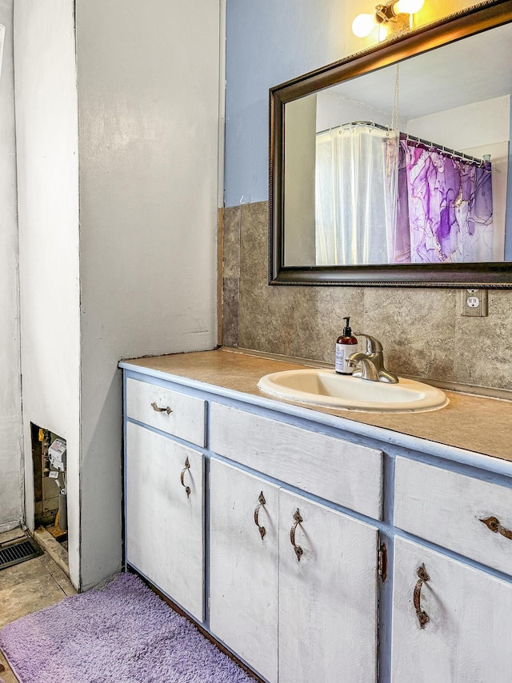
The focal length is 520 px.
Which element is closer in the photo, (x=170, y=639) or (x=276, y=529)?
(x=276, y=529)

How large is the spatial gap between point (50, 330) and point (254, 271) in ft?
2.78

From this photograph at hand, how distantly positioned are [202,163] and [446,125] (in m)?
1.07

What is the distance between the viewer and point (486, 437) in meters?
1.02

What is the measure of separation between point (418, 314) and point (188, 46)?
1448mm

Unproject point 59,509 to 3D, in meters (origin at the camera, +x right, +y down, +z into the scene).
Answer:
(-0.87, 0.74, 2.31)

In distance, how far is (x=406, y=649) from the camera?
41.6 inches

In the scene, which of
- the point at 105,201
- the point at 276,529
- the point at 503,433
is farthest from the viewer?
the point at 105,201

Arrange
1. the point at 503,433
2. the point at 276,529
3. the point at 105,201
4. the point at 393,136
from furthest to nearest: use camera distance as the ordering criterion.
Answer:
1. the point at 105,201
2. the point at 393,136
3. the point at 276,529
4. the point at 503,433

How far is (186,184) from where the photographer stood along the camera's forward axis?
2154mm

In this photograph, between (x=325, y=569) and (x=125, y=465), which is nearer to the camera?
(x=325, y=569)

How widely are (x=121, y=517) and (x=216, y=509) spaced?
0.65 m

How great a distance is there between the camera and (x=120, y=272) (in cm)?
196

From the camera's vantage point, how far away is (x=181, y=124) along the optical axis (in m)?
2.12

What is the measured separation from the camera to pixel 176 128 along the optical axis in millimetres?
2100

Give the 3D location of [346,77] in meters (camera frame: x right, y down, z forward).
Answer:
(0.30, -0.88, 1.73)

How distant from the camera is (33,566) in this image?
210 cm

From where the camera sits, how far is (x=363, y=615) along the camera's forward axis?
1.13m

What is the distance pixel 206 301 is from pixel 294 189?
2.05ft

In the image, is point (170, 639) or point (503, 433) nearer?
point (503, 433)

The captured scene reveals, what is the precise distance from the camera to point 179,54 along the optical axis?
2082 mm

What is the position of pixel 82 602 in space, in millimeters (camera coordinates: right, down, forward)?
(-618, 931, 1854)

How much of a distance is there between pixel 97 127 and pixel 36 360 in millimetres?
976
